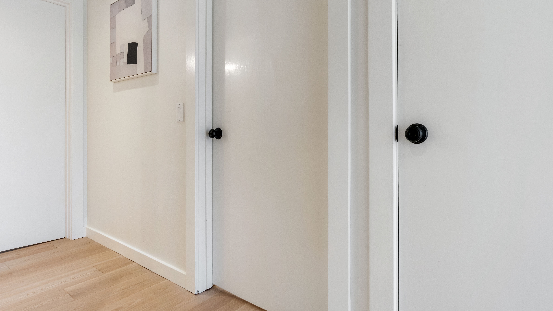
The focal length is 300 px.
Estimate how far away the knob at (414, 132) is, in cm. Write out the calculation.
Endpoints: (404, 133), (427, 133)
Actual size ≈ 7.7 cm
Size in pixels = 427 − 404 = 23 px
Depth = focal length × actual size ÷ size in pixels = 300 × 7.7 ÷ 23 = 100.4 cm
